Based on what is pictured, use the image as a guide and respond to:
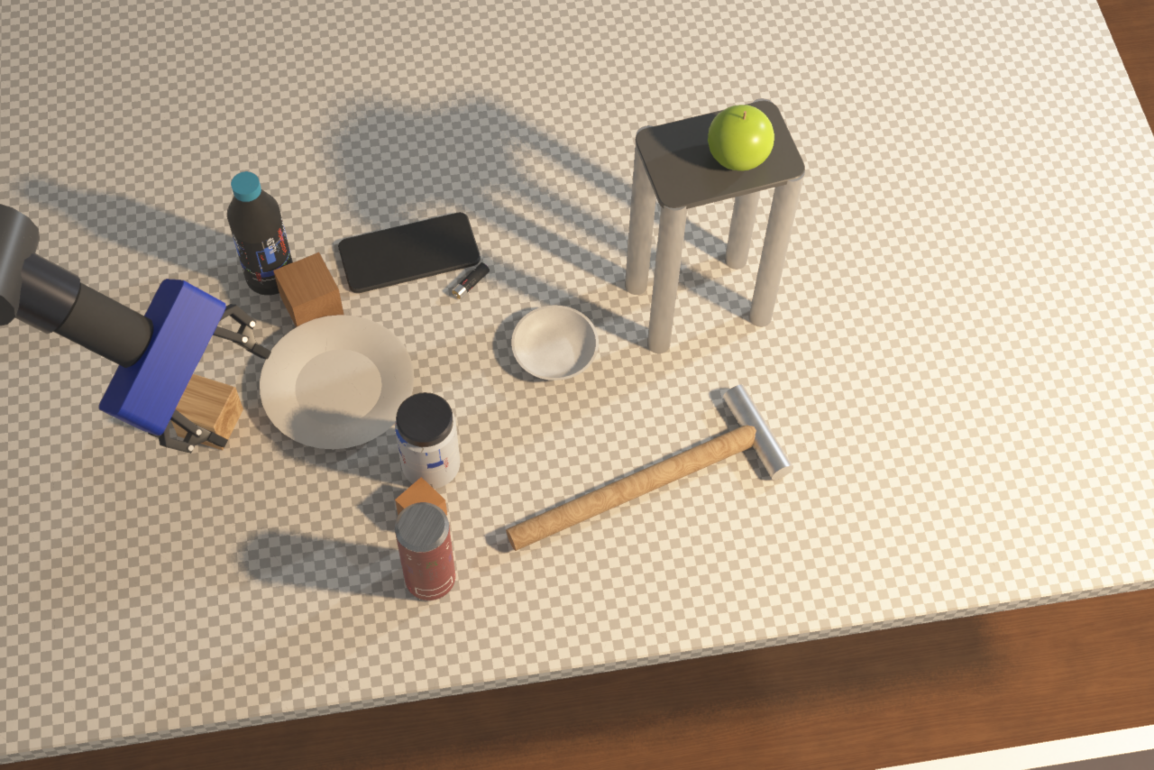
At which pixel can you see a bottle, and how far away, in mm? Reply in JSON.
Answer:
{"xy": [257, 233], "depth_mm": 1759}

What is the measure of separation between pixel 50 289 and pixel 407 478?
535 mm

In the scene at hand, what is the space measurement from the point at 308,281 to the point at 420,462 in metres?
0.267

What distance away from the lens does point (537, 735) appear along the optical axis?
97.79 inches

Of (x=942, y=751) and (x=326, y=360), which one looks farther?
(x=942, y=751)

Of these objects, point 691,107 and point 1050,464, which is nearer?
point 1050,464

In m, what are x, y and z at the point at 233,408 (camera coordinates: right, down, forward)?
(-0.371, 0.026, 1.762)

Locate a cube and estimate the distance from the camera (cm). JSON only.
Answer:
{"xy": [308, 289], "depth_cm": 180.5}

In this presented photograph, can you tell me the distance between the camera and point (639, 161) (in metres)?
1.658

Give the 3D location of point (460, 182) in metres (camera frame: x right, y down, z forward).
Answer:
(-0.139, -0.242, 1.947)

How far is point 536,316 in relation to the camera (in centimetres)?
184.0

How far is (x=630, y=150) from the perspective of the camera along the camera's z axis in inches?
77.74

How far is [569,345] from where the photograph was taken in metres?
1.834

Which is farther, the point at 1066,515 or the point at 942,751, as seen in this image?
the point at 942,751

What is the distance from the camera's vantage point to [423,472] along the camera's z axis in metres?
1.709

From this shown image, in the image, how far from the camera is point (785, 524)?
1735 millimetres

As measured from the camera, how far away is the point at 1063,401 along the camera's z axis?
181.3 centimetres

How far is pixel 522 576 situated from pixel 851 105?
29.20 inches

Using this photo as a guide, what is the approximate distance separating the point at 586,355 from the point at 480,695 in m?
0.874
